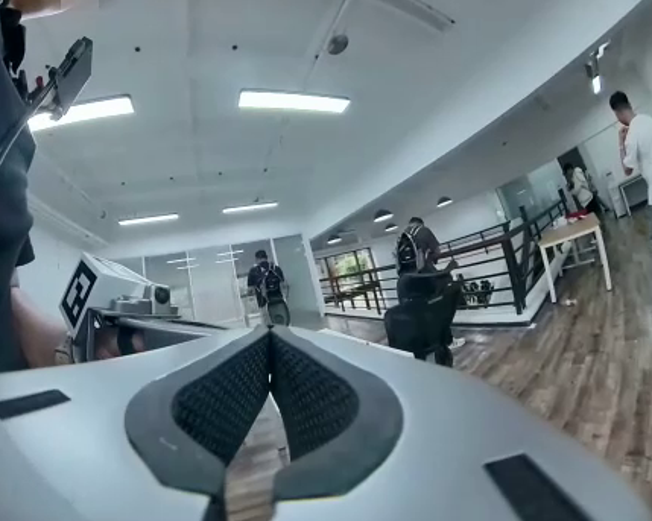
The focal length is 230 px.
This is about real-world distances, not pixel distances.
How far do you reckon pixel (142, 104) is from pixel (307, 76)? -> Approx. 2.21 metres.
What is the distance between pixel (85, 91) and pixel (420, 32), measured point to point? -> Approx. 4.17 metres.
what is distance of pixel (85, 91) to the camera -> Approx. 1.23 metres.
